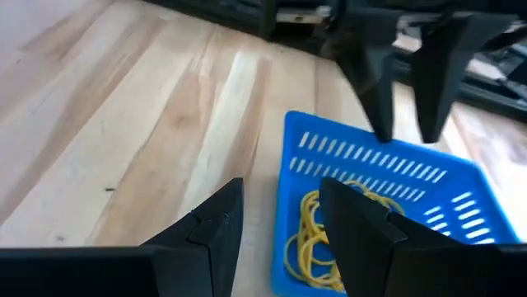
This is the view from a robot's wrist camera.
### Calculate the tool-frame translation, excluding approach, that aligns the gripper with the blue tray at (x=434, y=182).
12.6 centimetres to the right / 4.5 centimetres down

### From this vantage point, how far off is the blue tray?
around 21.2 centimetres

